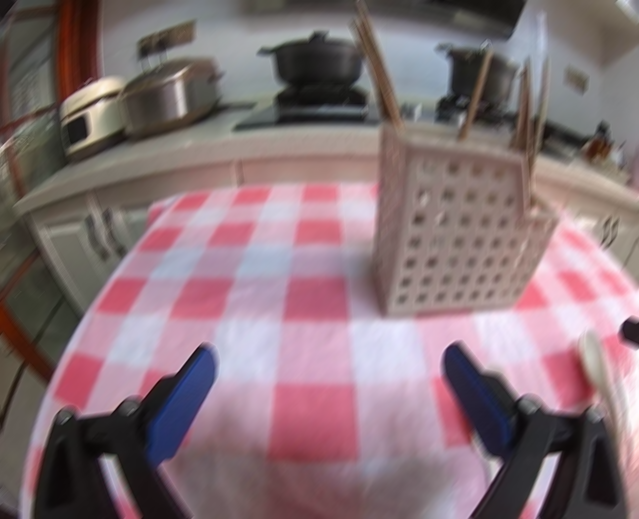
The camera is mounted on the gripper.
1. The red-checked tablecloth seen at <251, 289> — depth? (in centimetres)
The camera is 26.4 cm from the red-checked tablecloth seen at <251, 289>.
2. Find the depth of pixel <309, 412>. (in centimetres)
Maybe 16.4 cm.
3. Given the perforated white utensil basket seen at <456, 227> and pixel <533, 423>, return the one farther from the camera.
I think the perforated white utensil basket seen at <456, 227>.
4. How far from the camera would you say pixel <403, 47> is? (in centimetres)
Roughly 74.3 cm from the viewpoint.
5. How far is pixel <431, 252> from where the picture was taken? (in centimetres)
Around 18.4 cm.
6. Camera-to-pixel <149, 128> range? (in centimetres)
Roughly 57.0 cm from the viewpoint.
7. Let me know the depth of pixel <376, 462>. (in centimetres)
Roughly 13.3 cm.
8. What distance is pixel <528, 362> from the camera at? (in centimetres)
Roughly 17.5 cm from the viewpoint.
